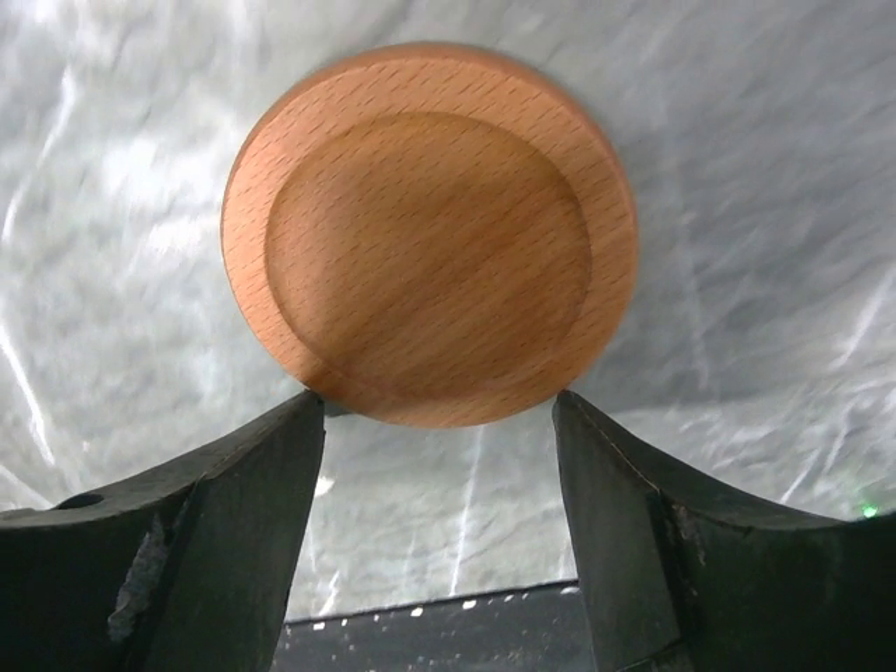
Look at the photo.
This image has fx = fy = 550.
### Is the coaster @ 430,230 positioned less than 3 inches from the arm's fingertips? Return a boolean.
True

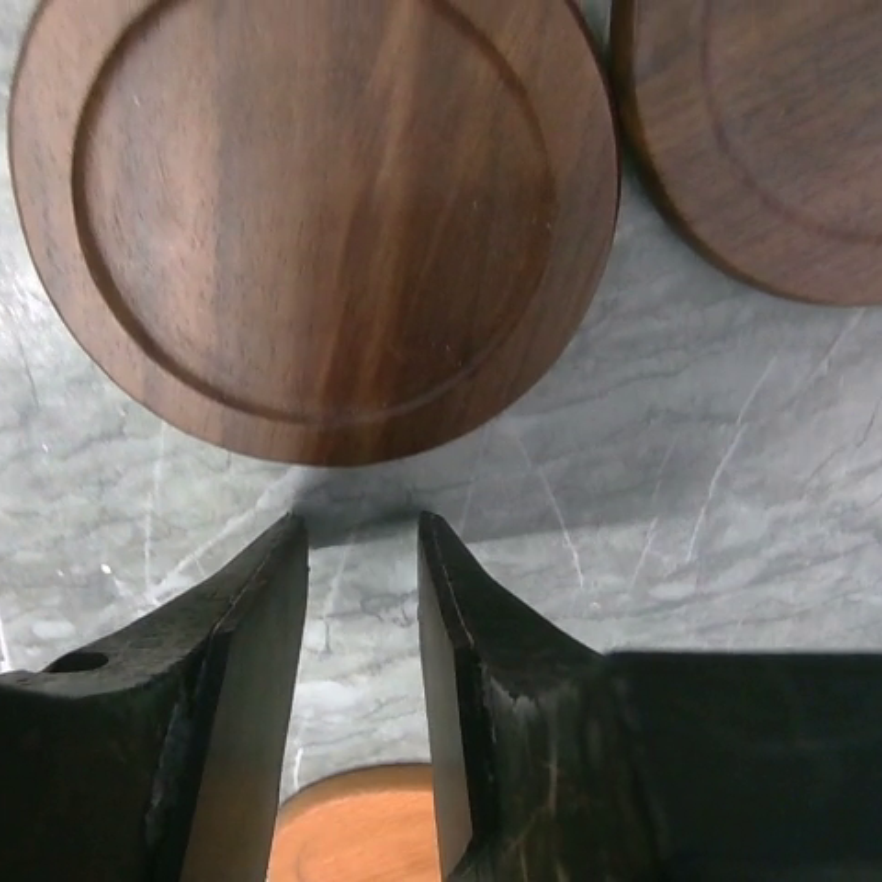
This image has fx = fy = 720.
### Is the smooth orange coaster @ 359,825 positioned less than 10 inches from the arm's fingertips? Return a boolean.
True

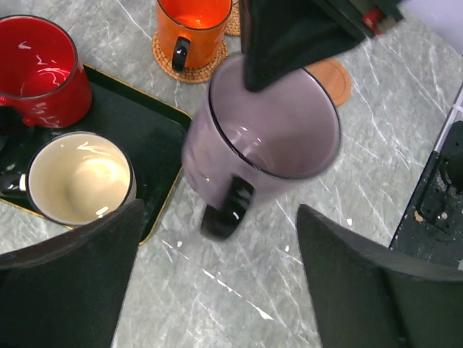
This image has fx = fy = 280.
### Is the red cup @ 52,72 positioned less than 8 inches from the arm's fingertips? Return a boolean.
False

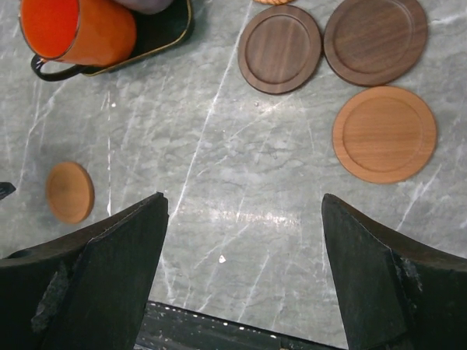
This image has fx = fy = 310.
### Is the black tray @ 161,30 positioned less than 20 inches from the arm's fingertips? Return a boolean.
True

